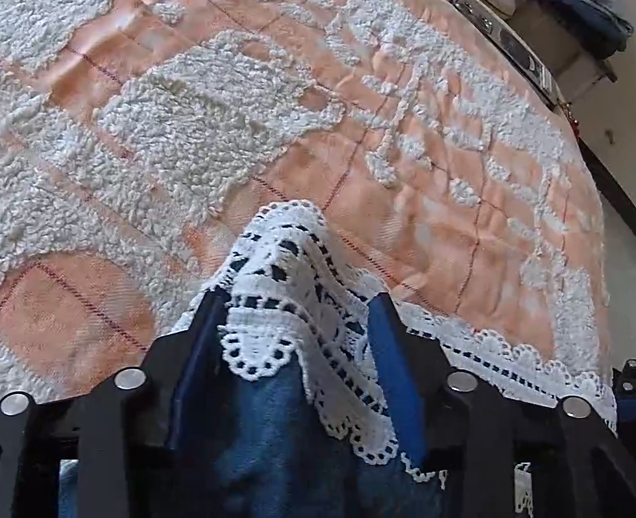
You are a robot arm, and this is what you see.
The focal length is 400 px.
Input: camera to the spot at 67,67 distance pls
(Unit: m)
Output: 0.13 m
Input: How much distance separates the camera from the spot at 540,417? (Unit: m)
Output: 0.07 m
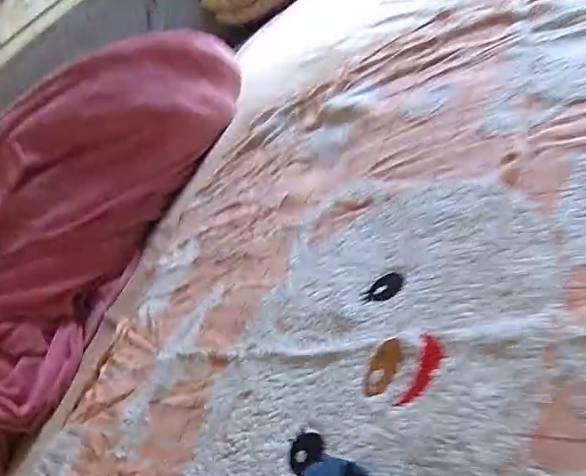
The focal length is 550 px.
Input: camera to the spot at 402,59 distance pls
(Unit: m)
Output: 0.64 m
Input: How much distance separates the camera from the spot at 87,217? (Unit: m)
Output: 0.82 m
